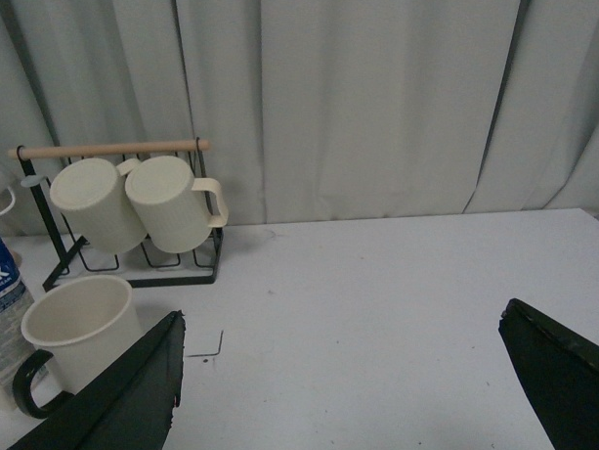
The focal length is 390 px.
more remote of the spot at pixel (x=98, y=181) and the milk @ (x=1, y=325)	The spot at pixel (x=98, y=181).
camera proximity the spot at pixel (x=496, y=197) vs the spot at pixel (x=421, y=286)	The spot at pixel (x=421, y=286).
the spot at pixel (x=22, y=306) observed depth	34.8 cm.
